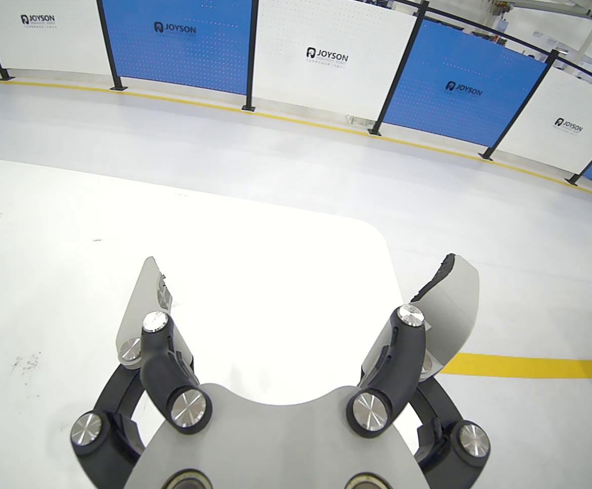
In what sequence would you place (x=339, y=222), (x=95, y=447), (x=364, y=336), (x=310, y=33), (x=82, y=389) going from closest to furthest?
1. (x=95, y=447)
2. (x=82, y=389)
3. (x=364, y=336)
4. (x=339, y=222)
5. (x=310, y=33)

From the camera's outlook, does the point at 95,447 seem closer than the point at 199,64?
Yes

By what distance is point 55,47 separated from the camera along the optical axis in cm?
170.5

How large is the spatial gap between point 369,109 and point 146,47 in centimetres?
178.1

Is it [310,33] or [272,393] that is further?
[310,33]

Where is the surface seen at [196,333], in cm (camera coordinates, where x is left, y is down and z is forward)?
(11.3, 9.9, 26.5)

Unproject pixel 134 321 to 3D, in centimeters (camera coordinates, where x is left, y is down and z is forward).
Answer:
(6.1, 2.9, 8.8)

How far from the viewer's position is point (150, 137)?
1.588m

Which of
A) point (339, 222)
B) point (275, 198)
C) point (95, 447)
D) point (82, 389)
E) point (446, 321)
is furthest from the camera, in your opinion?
point (275, 198)

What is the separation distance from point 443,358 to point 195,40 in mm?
2351

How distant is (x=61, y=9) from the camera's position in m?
1.516

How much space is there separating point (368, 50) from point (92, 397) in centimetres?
219.2

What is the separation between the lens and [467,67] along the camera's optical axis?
163.6cm

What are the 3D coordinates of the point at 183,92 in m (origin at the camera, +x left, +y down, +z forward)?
(0.964, -1.275, 1.963)

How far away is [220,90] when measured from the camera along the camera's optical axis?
6.289 ft

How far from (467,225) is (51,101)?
3219 millimetres

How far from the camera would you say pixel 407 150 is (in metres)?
2.168

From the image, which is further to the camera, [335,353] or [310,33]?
[310,33]

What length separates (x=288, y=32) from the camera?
161.6 cm

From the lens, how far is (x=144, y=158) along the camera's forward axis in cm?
142.5

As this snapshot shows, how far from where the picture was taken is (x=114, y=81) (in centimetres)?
188.2

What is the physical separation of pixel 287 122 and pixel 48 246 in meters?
2.084

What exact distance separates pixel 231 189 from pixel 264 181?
216mm
